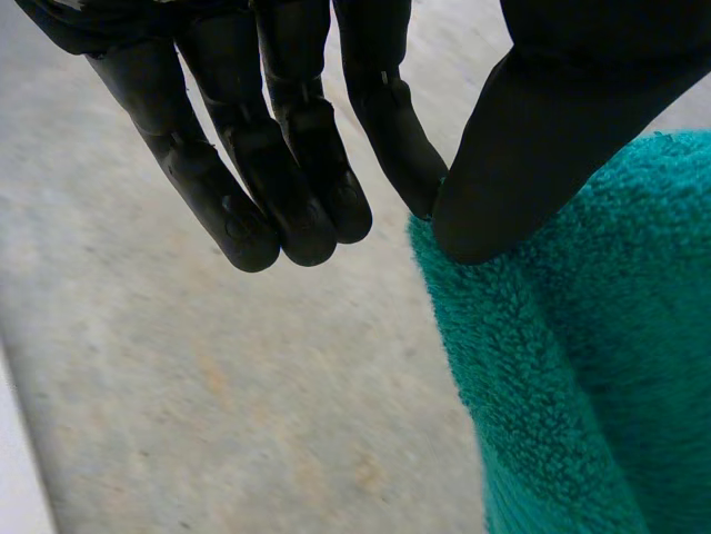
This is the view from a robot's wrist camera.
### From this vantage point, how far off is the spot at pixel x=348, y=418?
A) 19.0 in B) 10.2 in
A

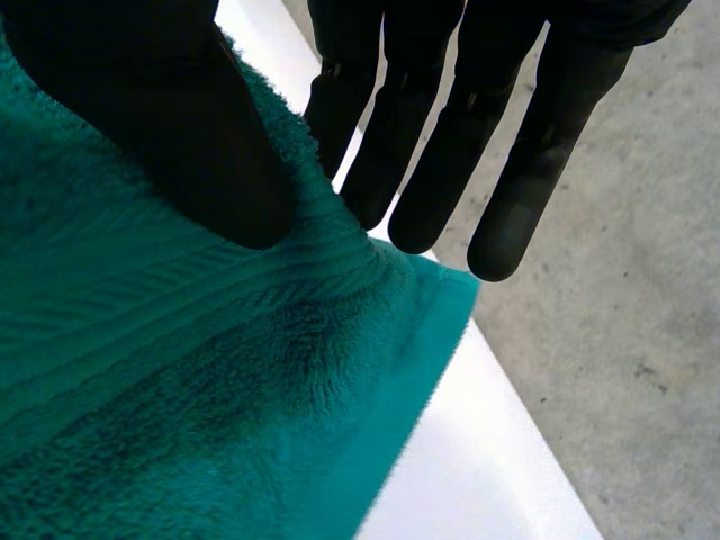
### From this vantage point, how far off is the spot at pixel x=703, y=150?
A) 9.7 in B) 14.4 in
B

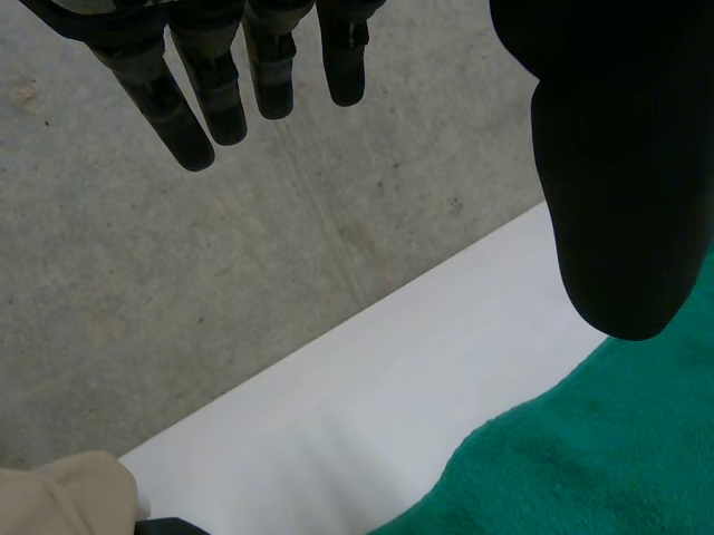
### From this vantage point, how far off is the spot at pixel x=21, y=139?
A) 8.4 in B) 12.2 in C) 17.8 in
C

